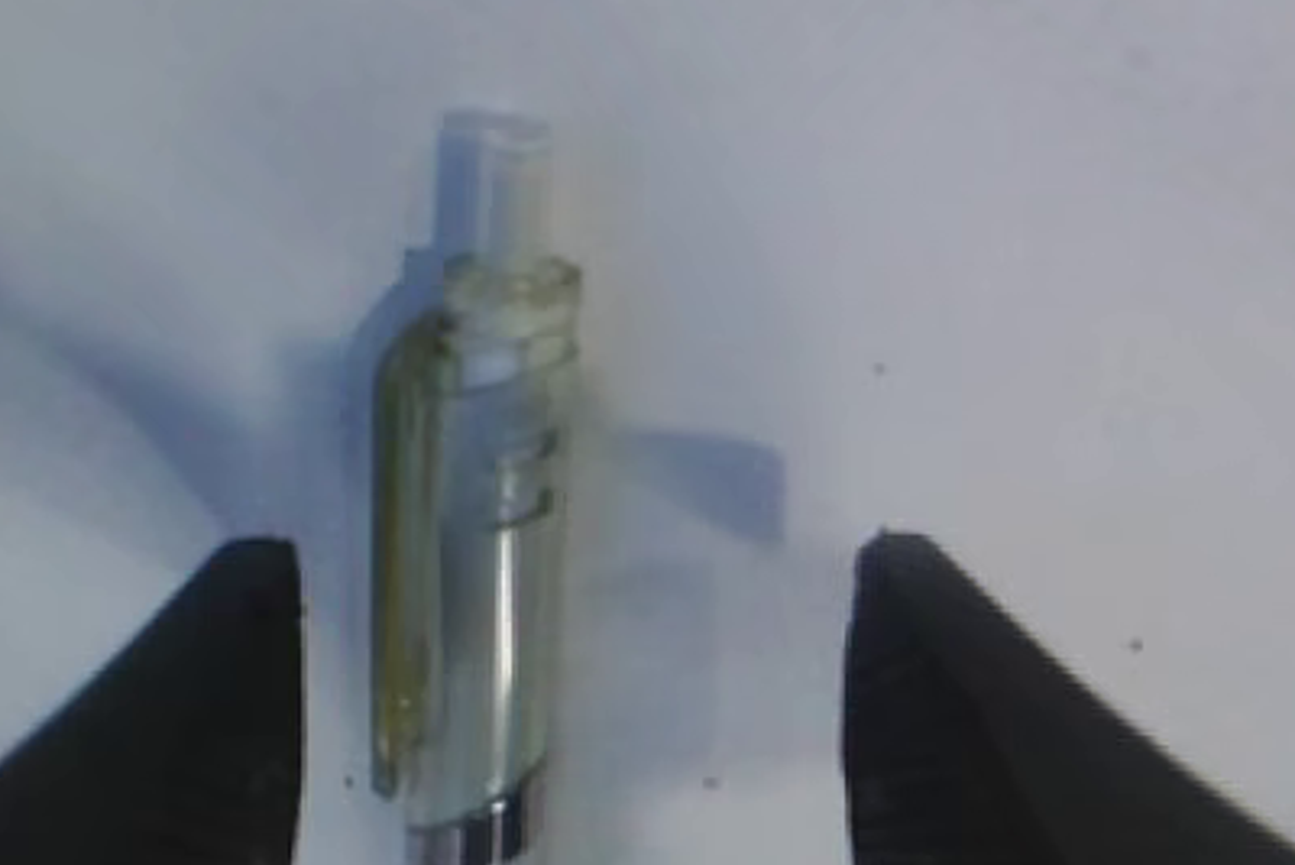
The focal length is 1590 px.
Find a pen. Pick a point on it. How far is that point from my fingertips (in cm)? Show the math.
Where the fingertips would meet: pixel (578, 651), depth ≈ 12.0 cm
Pen: pixel (477, 380), depth ≈ 11.9 cm
Forward = object depth − fingertip depth = 11.9 − 12.0 = -0.1 cm
Right of the fingertips ≈ -0.8 cm
Down from the fingertips ≈ -2.1 cm
Total distance = √(forward² + right² + down²) = √((-0.1)² + (-0.8)² + (-2.1)²) = 2.2 cm
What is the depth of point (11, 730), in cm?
13.6
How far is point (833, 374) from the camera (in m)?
0.129
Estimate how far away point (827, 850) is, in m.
0.144
